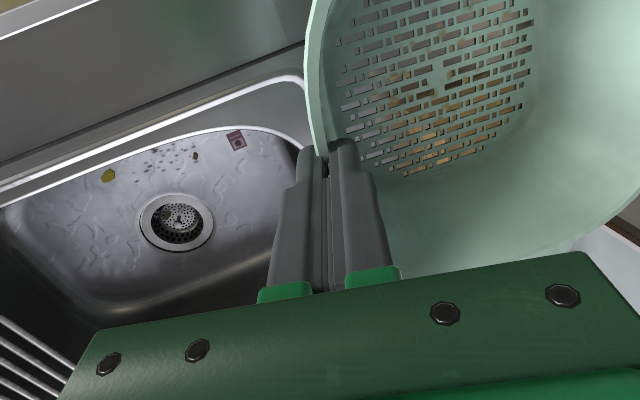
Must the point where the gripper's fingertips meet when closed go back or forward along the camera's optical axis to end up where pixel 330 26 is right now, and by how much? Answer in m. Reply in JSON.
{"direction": "forward", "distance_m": 0.027}

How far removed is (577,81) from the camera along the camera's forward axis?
0.203m

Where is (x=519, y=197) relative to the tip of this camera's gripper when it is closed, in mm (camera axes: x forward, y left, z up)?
(64, -113, -11)

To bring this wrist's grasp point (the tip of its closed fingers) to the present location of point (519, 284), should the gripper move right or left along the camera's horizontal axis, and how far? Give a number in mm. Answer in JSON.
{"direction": "right", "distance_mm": 27}

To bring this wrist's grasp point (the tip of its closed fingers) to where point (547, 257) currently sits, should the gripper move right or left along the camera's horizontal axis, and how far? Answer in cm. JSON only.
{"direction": "right", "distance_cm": 3.3}

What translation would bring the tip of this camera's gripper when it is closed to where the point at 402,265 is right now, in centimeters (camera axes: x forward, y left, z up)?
(3.6, -3.7, -4.6)

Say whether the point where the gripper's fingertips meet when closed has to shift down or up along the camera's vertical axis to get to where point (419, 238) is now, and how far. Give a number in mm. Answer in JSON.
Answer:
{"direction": "down", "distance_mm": 34}

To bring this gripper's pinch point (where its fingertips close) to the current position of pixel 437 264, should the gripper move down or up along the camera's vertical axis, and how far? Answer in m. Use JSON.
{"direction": "down", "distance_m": 0.046}

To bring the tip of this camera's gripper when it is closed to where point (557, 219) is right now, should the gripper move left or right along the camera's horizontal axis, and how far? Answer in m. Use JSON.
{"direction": "right", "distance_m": 0.125}

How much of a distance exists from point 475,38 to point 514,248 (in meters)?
0.116

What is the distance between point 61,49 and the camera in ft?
0.884

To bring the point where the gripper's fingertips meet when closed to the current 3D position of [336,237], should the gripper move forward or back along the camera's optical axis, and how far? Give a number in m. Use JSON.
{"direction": "back", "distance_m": 0.057}

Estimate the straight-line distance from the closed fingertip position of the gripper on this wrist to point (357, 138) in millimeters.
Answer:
211

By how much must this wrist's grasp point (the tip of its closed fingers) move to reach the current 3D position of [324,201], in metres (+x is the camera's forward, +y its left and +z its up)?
(-0.041, 0.004, -0.013)

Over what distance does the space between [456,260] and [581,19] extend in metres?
0.139

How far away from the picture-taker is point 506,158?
0.773ft

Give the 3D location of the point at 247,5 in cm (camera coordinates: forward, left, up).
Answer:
(28.1, 5.6, 14.9)

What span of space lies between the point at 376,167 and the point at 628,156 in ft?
0.428

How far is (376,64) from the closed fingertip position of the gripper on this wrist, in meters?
0.078

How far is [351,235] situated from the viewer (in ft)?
0.308
